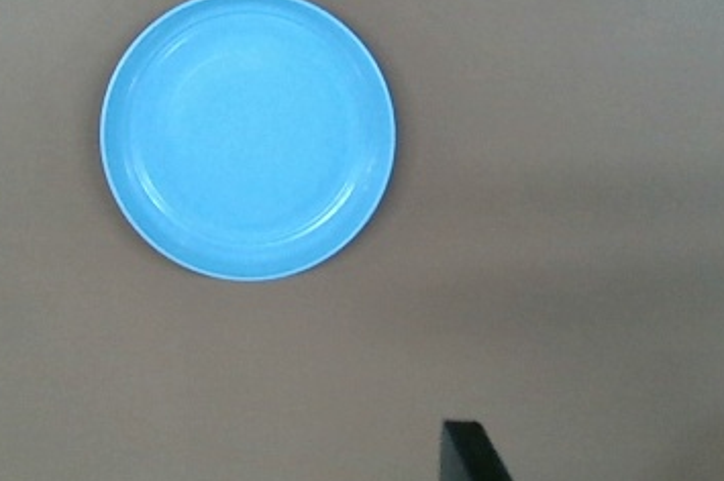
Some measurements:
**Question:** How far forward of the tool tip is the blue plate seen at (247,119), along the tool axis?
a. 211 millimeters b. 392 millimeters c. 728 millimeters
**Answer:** b. 392 millimeters

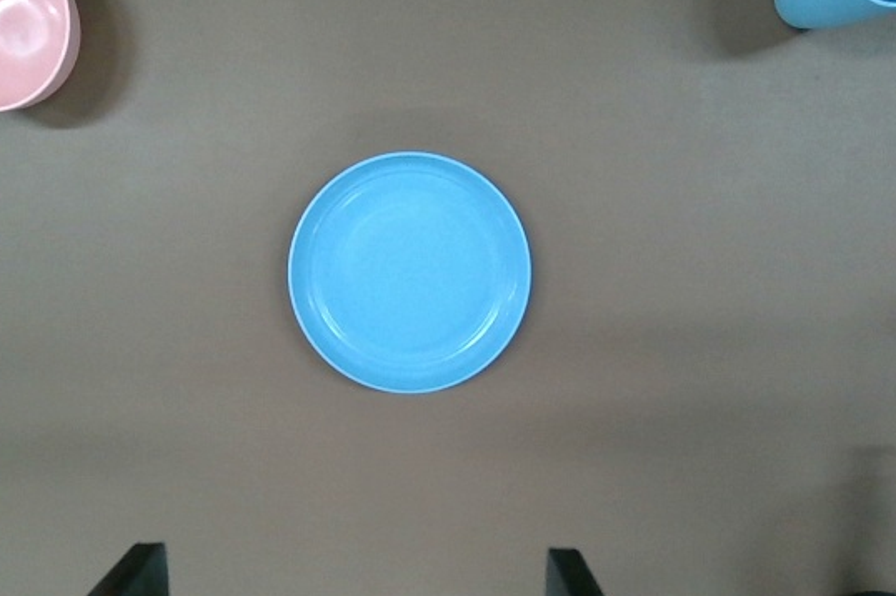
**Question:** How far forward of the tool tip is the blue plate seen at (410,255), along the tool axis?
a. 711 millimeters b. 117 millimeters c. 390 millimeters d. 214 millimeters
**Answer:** c. 390 millimeters

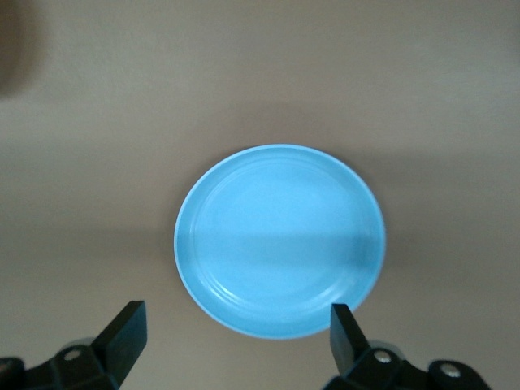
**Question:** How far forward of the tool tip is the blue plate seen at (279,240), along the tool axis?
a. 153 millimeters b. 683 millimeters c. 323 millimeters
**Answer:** a. 153 millimeters

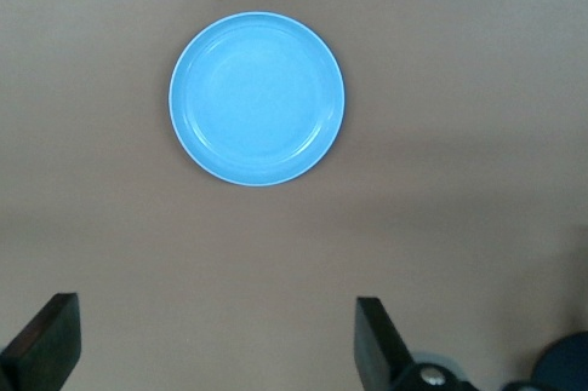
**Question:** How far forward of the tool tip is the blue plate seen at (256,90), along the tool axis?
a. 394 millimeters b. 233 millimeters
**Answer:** a. 394 millimeters

